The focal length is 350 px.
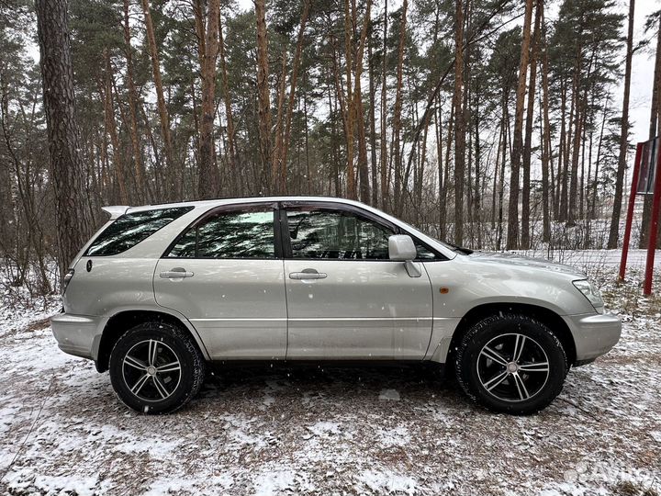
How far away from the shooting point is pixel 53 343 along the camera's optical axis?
4.80 meters

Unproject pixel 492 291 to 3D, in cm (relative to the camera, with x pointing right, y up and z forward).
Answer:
(124, -33, 269)

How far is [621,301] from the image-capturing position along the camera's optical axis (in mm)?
5809

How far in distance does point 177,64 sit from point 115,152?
5.54m

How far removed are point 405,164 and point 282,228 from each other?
24726 mm

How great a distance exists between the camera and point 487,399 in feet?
8.98

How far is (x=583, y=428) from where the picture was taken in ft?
8.45

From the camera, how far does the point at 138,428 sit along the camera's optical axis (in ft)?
8.75

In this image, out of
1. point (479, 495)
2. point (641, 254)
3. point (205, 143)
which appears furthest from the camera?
point (641, 254)

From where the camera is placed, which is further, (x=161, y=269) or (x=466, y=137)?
(x=466, y=137)

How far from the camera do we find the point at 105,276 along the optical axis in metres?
2.77

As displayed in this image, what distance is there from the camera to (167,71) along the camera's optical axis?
1681cm

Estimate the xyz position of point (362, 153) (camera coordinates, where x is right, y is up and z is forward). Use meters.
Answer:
(1.26, 3.76, 13.99)

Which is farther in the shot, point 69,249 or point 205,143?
point 205,143

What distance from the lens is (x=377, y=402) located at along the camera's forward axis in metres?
2.98

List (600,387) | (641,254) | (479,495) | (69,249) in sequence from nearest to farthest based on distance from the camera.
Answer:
1. (479,495)
2. (600,387)
3. (69,249)
4. (641,254)

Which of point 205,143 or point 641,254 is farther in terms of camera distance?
point 641,254

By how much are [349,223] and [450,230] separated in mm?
15057

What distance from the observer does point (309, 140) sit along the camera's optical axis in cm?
3002

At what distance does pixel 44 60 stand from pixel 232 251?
525 cm

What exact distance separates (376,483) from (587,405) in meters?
2.01

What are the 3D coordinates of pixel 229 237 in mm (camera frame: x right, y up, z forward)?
(-834, 88, 2908)

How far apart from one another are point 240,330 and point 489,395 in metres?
2.02
